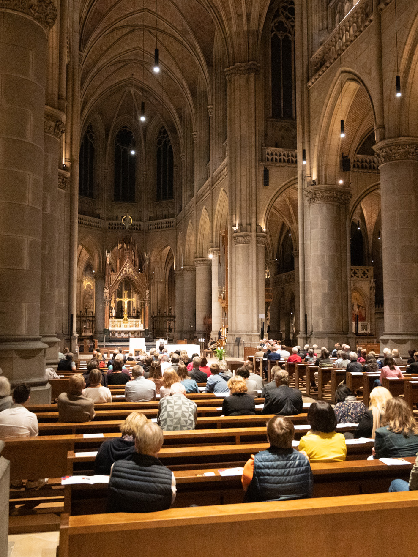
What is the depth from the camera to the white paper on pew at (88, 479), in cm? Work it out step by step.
Edges: (61, 480), (109, 479)
True size across the line of sight ≈ 32.6 cm
Size in the image = √((109 − 61)² + (480 − 479)²) = 48 px
Focal length ≈ 540 px
Depth = focal length × true size / size in the image = 540 × 32.6 / 48 = 366.8 cm
